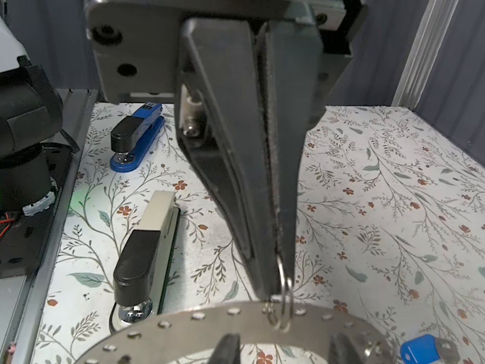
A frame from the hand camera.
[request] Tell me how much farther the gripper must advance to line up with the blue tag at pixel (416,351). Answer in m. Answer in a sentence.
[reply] Ignoring sideways offset, the blue tag at pixel (416,351) is ahead of the fingertips along the gripper's pointing direction by 0.140 meters.
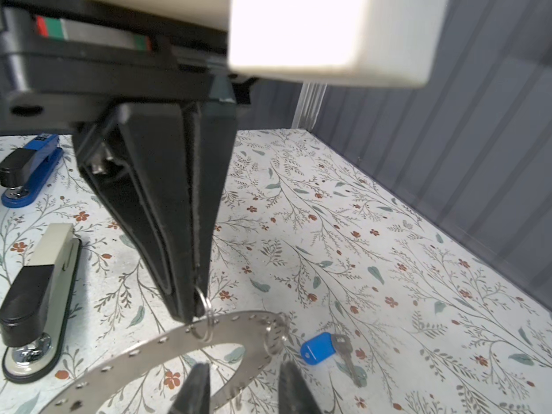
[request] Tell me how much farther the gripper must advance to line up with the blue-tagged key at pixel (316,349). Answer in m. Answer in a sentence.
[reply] Ignoring sideways offset, the blue-tagged key at pixel (316,349) is ahead of the fingertips along the gripper's pointing direction by 0.155 meters.
